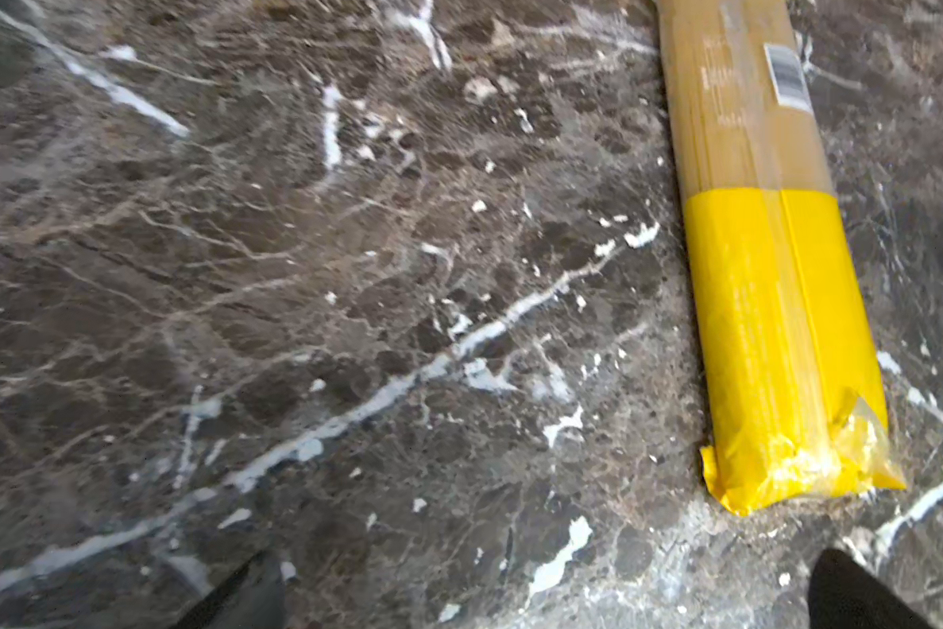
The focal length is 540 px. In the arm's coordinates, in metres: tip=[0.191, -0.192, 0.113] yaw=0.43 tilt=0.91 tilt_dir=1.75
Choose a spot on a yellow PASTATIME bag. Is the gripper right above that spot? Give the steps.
Yellow PASTATIME bag: pixel (794, 376)
Spot straight below the gripper: (446, 550)
Offset right in the image ≈ 0.134 m
Offset up in the image ≈ 0.060 m
Image right, in the arm's axes = (cos(yaw), sin(yaw)) = (cos(0.43), sin(0.43)) = (0.909, 0.417)
Image up, in the arm's axes = (-sin(yaw), cos(yaw)) = (-0.417, 0.909)
Move = offset right · image right + offset up · image up = 0.134 · (0.909, 0.417) + 0.060 · (-0.417, 0.909) = (0.097, 0.110) m
Target = tip + move = (0.191, -0.192) + (0.097, 0.110) = (0.288, -0.082) m
Length of the move = √(0.097² + 0.110²) = 0.147 m
Lined up (within 0.02 m)? 0.147 ≥ 0.02, so no
